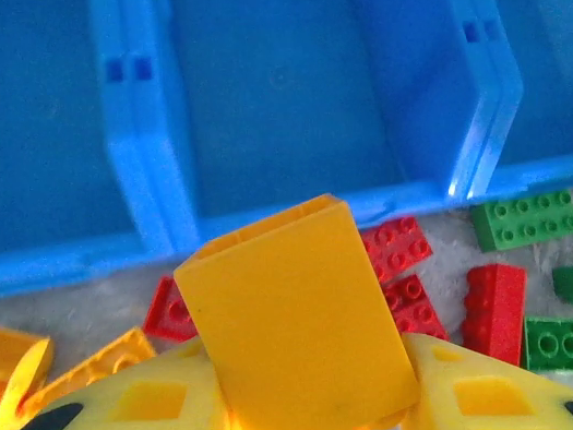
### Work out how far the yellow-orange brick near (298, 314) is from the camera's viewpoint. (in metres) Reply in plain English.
The camera sees the yellow-orange brick near (298, 314) at a depth of 0.073m.

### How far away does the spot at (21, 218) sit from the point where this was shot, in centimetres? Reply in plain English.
The camera sees the spot at (21, 218) at a depth of 26.0cm.

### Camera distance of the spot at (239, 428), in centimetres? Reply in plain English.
The depth of the spot at (239, 428) is 7.7cm.

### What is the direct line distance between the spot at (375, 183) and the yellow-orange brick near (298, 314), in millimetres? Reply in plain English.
Straight-line distance, the spot at (375, 183) to the yellow-orange brick near (298, 314): 218mm.

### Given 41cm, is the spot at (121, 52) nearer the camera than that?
yes

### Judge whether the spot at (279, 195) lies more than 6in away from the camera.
yes

